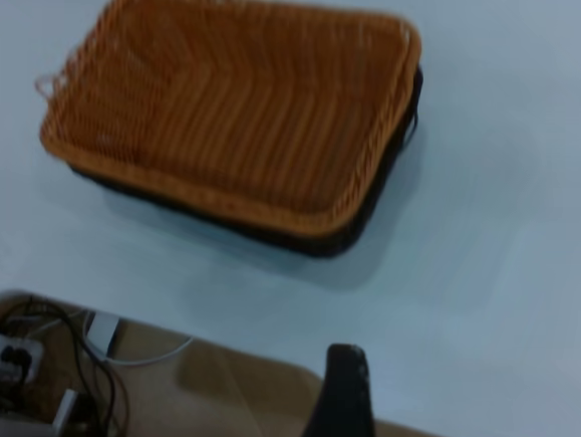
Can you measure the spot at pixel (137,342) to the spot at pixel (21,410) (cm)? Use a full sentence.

The spot at pixel (137,342) and the spot at pixel (21,410) sit about 32.3 cm from each other.

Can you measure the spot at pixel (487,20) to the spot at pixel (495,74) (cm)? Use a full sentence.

The spot at pixel (487,20) and the spot at pixel (495,74) sit about 7.0 cm from each other.

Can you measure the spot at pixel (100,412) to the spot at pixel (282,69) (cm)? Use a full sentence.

The spot at pixel (100,412) and the spot at pixel (282,69) sit about 114.4 cm from each other.

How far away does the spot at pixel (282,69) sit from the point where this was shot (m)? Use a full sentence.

In camera coordinates, the spot at pixel (282,69) has a depth of 0.582 m.

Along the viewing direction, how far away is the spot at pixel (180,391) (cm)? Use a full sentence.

In camera coordinates, the spot at pixel (180,391) has a depth of 143.2 cm.

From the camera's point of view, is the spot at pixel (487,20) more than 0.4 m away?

yep

